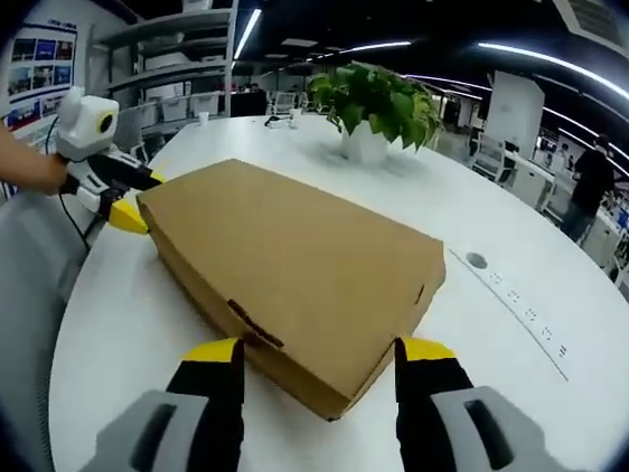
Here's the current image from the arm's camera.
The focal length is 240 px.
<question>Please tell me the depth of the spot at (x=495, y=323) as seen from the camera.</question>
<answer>It's roughly 21.0 cm from the lens.</answer>
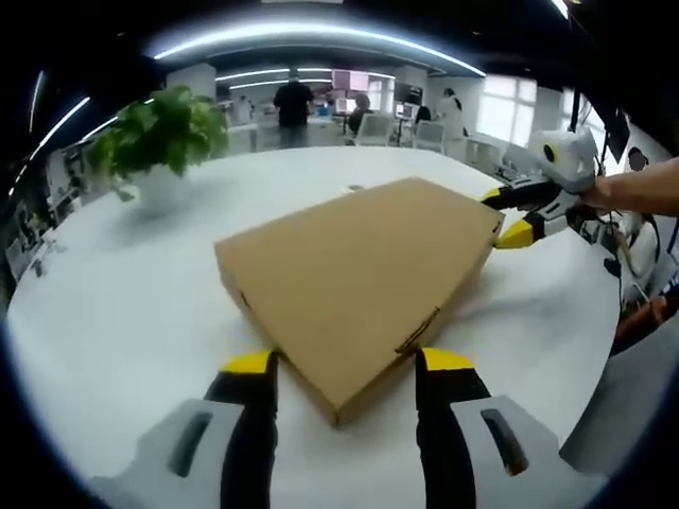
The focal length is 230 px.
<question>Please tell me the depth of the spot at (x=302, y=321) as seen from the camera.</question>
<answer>It's roughly 10.5 cm from the lens.</answer>
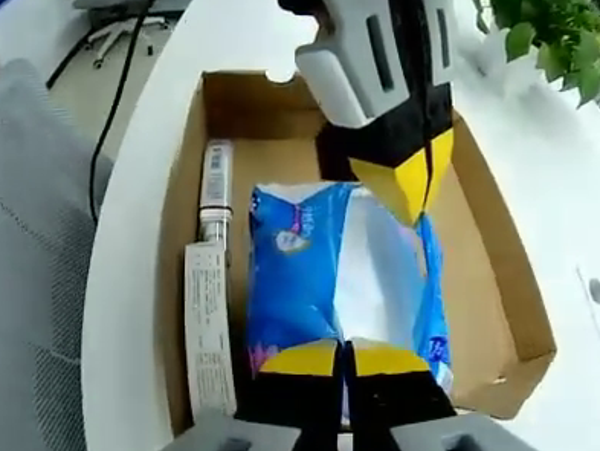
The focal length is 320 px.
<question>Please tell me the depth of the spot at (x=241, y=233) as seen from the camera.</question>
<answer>It's roughly 28.8 cm from the lens.</answer>
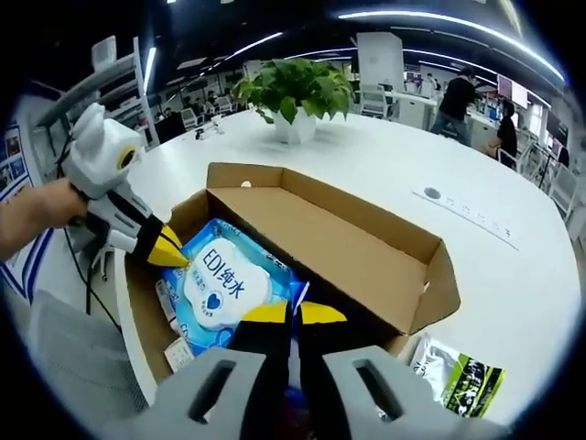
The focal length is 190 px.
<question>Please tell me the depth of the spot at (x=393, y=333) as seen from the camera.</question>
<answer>It's roughly 9.8 cm from the lens.</answer>
